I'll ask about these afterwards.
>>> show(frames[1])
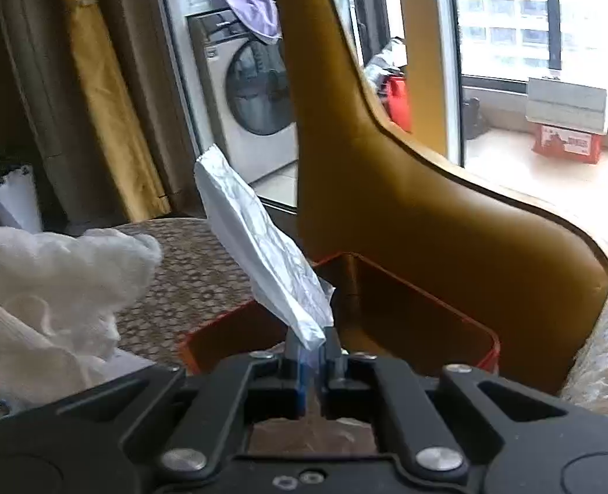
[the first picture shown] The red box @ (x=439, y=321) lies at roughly 0.3 metres from the camera.
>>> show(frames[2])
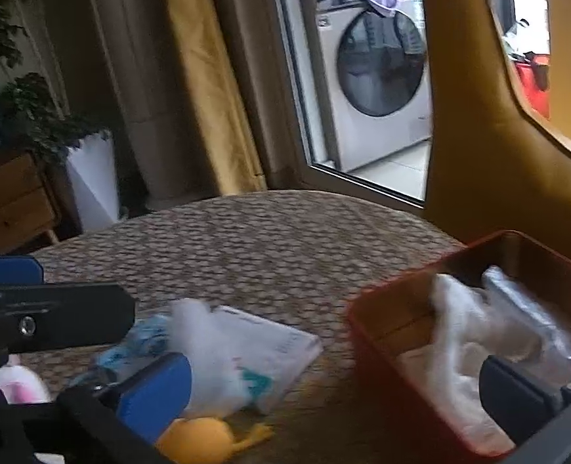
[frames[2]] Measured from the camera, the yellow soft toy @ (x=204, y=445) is 0.3 metres away.
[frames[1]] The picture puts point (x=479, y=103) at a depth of 2.2 metres.
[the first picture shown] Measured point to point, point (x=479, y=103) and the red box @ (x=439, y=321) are 2.2 metres apart.
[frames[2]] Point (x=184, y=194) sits 2.0 metres from the camera.
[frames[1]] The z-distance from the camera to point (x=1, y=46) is 1.4 metres.
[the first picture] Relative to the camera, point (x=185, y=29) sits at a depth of 1.5 metres.
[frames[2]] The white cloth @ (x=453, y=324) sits 0.3 metres from the camera.
